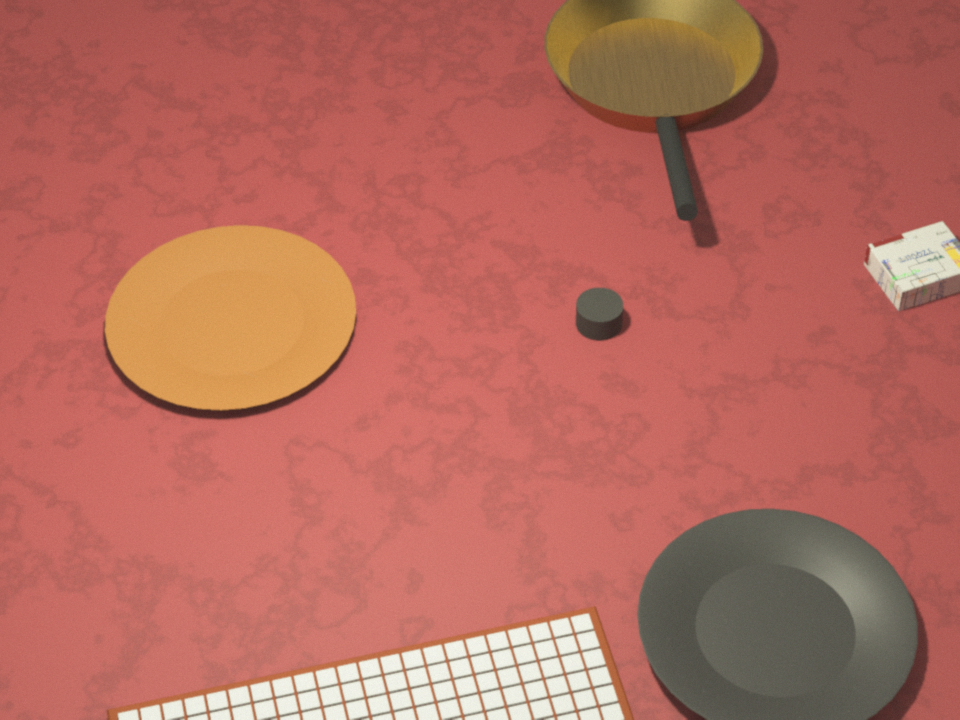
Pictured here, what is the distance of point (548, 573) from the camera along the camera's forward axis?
1.92m

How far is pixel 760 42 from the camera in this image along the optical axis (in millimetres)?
2333

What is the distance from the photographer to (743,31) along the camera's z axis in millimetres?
2367

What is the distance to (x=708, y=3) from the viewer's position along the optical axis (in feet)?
7.88

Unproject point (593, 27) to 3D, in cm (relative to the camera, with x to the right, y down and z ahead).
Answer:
(12.9, -37.7, 241.0)

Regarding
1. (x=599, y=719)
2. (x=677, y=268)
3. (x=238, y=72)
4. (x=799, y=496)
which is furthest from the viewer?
(x=238, y=72)

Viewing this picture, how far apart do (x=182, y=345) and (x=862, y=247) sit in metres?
0.70

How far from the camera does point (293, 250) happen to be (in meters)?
2.18

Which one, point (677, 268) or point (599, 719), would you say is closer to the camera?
point (599, 719)

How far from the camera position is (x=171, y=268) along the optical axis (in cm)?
216.4

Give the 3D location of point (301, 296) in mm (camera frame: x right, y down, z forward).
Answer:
(-180, -64, 2143)

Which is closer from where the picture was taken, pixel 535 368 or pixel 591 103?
pixel 535 368

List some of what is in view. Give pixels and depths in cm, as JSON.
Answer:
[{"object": "plate", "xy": [777, 619], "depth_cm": 187.8}, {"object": "cap", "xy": [599, 314], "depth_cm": 209.0}]

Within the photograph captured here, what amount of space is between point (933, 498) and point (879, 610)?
0.15m

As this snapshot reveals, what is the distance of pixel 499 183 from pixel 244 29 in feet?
1.27

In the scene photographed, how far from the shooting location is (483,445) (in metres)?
2.02

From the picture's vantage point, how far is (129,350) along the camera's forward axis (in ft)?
6.85

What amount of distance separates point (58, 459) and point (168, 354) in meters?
0.16
